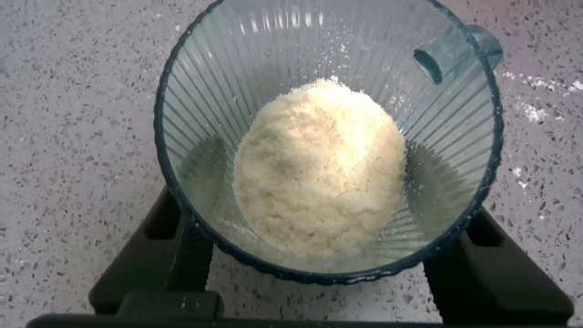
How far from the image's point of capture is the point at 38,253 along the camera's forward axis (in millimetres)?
171

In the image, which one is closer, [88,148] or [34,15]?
[88,148]

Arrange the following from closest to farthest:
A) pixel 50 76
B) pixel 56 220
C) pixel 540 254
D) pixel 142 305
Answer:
1. pixel 142 305
2. pixel 540 254
3. pixel 56 220
4. pixel 50 76

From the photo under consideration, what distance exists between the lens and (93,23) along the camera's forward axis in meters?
0.230

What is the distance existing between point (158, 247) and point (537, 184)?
0.198m

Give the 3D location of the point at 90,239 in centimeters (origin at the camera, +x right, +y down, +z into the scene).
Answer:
(-11.5, 4.5, 17.2)

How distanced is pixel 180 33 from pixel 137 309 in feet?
0.688

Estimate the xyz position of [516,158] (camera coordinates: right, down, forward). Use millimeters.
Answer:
(136, -3, 172)

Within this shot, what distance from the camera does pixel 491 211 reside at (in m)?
0.162

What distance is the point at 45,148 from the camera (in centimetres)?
19.5

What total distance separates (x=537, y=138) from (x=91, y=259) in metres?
0.273

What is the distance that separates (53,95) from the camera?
0.686 feet

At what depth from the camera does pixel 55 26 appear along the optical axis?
231mm

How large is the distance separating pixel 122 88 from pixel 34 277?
128mm

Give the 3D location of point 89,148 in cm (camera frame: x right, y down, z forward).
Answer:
(-12.9, -0.9, 19.2)

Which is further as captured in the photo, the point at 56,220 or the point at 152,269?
the point at 56,220

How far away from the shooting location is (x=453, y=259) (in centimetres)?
8.6

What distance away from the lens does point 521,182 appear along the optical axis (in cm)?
16.7

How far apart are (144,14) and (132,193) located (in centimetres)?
14.6

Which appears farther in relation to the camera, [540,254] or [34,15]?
[34,15]

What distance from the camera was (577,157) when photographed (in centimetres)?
16.9

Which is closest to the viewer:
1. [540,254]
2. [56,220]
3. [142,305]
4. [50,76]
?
[142,305]
